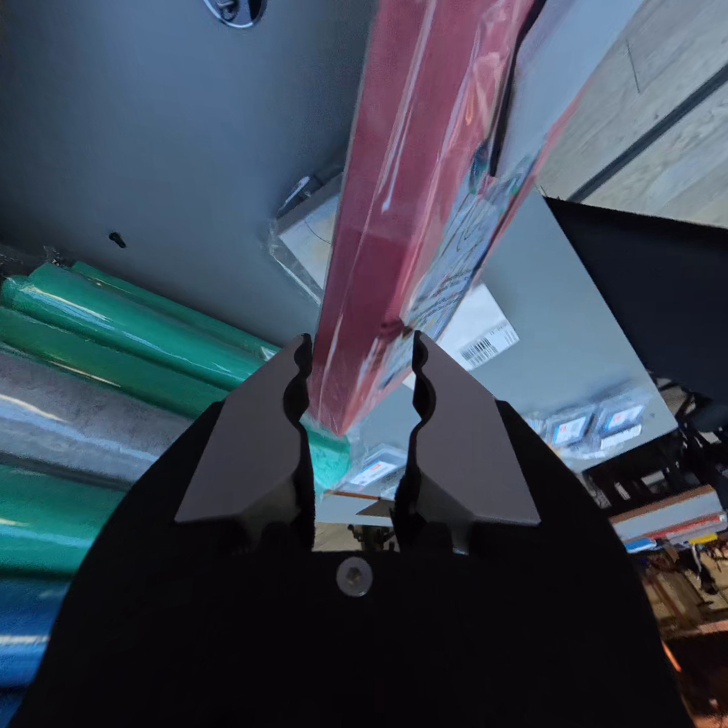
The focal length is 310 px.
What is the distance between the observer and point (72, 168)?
0.637 feet

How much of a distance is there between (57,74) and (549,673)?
0.302 meters

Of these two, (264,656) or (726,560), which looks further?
(726,560)

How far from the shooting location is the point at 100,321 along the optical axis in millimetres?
199

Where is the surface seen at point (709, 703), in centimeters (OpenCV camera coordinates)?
(481.2, 473.3, 425.7)

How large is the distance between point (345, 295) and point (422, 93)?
0.057 meters

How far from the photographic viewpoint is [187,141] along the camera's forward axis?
0.196 meters

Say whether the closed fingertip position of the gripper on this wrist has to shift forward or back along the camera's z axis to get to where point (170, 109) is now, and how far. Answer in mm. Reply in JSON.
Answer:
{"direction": "forward", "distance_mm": 31}

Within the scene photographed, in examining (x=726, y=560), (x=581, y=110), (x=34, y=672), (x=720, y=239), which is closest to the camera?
(x=34, y=672)

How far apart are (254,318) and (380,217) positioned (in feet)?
0.809

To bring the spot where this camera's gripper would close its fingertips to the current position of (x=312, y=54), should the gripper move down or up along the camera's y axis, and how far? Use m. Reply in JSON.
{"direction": "up", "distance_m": 0.168}

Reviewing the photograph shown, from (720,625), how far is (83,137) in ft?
26.186

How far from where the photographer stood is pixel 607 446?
0.636m

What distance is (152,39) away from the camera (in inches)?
6.43

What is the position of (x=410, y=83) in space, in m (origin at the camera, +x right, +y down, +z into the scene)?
(0.010, -0.061, 0.067)

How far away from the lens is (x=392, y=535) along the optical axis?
3.531m

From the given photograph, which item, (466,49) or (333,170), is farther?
(333,170)

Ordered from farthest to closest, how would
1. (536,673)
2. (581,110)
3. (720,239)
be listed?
1. (581,110)
2. (720,239)
3. (536,673)

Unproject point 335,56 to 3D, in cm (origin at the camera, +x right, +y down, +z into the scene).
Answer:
(-1.7, -18.3, 18.2)

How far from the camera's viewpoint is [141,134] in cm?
18.9

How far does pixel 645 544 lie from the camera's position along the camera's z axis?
2408mm

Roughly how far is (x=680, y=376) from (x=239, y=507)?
667 millimetres

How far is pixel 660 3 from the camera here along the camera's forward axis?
76.6 centimetres

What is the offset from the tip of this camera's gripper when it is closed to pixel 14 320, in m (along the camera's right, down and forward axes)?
(-0.195, -0.010, 0.018)

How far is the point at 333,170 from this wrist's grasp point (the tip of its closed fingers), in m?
0.148

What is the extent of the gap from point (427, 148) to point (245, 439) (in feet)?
0.277

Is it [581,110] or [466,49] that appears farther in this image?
[581,110]
